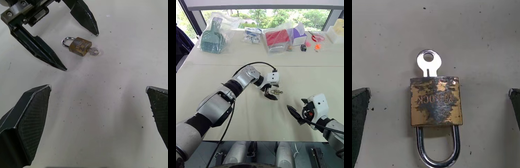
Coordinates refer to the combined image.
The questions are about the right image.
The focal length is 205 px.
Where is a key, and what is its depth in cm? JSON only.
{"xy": [428, 62], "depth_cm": 10.7}
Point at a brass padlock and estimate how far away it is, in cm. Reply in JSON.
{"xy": [435, 102], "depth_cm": 9.3}
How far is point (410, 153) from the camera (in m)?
0.10
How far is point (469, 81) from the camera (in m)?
0.11
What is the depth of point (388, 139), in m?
0.10
